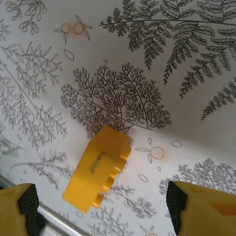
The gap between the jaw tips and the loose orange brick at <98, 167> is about 0.017 m.
